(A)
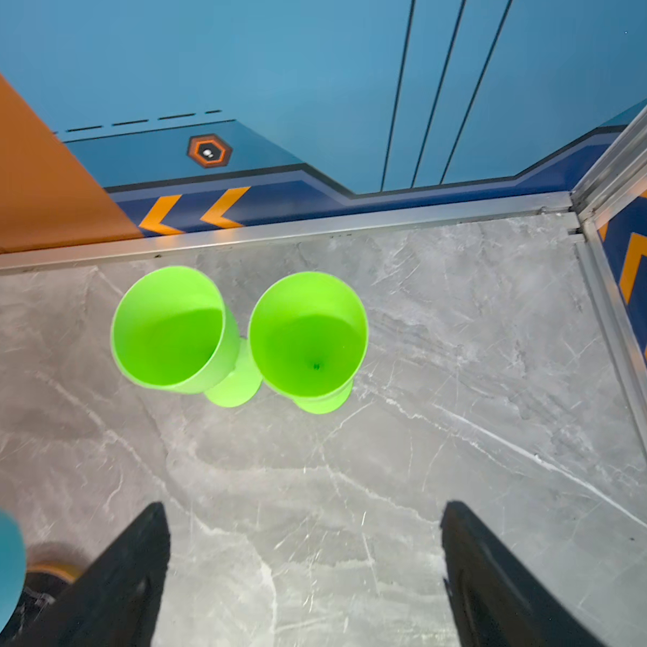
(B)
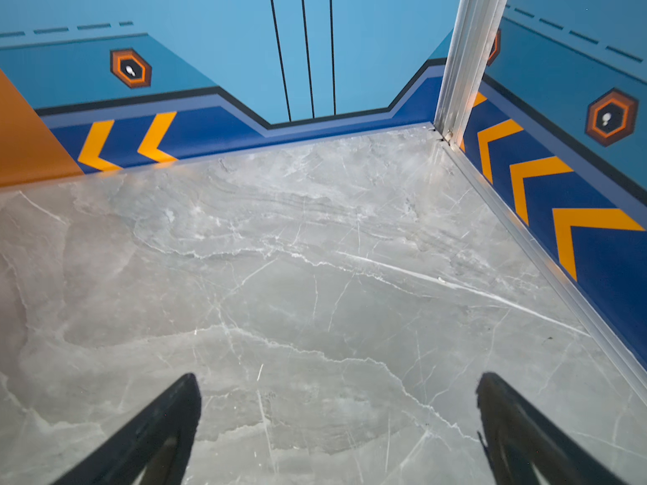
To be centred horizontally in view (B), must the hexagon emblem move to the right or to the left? left
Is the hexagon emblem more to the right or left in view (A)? left
